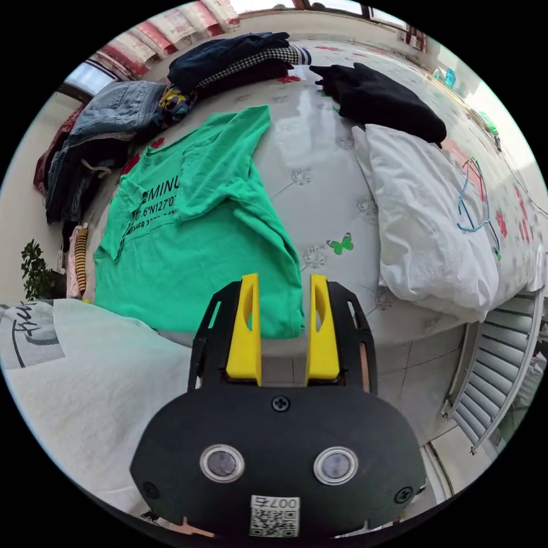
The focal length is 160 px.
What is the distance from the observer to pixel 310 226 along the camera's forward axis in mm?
230

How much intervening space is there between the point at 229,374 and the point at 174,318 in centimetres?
26.8

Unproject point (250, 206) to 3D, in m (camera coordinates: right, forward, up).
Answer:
(-0.034, 0.229, 0.109)

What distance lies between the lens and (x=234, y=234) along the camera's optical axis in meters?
0.246

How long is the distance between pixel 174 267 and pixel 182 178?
0.201 meters

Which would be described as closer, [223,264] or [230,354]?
[230,354]

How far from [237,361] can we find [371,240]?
239mm

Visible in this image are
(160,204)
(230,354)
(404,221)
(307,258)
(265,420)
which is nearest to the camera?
(265,420)

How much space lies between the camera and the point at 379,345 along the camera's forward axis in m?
0.207

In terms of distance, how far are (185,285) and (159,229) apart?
0.480 ft

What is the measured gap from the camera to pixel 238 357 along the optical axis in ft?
0.212

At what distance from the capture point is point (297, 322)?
214mm

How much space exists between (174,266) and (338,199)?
1.008 feet

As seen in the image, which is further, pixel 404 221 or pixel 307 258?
pixel 307 258

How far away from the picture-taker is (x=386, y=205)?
0.162 metres

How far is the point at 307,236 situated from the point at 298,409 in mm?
219

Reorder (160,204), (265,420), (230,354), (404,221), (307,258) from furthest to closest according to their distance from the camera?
(160,204) → (307,258) → (404,221) → (230,354) → (265,420)

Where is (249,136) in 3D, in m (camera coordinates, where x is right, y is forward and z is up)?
(-0.046, 0.237, 0.274)

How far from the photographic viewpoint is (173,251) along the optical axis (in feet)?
0.891

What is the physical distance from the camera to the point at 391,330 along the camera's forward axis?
20.0 cm

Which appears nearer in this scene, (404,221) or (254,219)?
(404,221)

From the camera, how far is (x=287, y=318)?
218mm

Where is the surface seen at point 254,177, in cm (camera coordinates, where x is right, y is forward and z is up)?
(-3.2, 24.1, 17.3)
